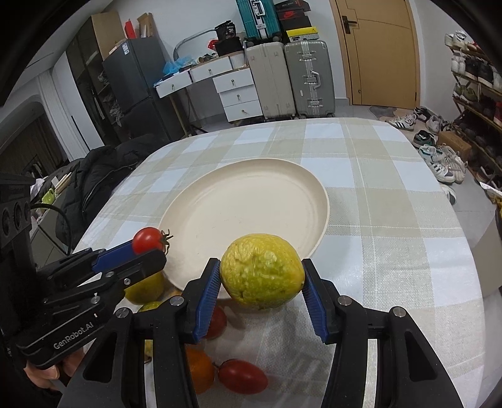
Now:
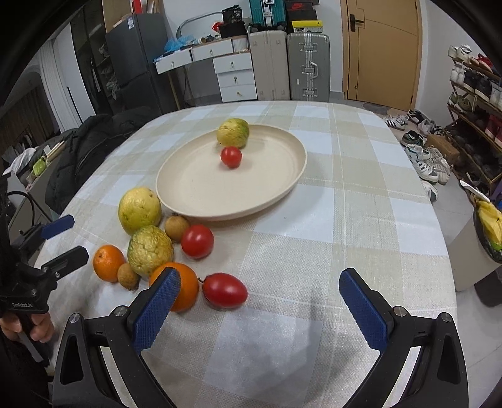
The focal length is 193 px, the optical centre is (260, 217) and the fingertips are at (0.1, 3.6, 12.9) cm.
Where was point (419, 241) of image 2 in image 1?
[453, 288]
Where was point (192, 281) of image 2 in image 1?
[207, 367]
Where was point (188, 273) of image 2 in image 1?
[202, 359]
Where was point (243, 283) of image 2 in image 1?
[262, 368]
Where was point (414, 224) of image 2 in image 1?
[448, 267]
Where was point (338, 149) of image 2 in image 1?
[360, 179]
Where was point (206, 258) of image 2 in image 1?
[220, 335]
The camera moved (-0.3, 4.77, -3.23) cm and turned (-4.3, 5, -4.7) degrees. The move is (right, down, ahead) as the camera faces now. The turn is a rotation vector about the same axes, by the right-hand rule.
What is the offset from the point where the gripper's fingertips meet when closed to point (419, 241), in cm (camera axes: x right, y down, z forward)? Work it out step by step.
In image 1: (453, 288)
Lens distortion: too large to triangulate
Estimated depth ≈ 15.3 cm
Right of the camera ≈ 17.0 cm
Down from the camera ≈ 2.6 cm
Offset = (right, down, depth) − fingertips = (17.0, 2.6, 15.3) − (0.1, 3.6, 12.9) = (16.9, -1.0, 2.4) cm
Between the fingers? no
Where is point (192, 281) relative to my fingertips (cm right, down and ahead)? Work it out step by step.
In image 1: (207, 367)
Lens distortion: too large to triangulate
Estimated depth ≈ 13.7 cm
Right of the camera ≈ -5.2 cm
Down from the camera ≈ 4.9 cm
Offset = (right, down, depth) − fingertips = (-5.2, 4.9, 13.7) − (0.1, 3.6, 12.9) = (-5.3, 1.3, 0.8) cm
Between the fingers? no
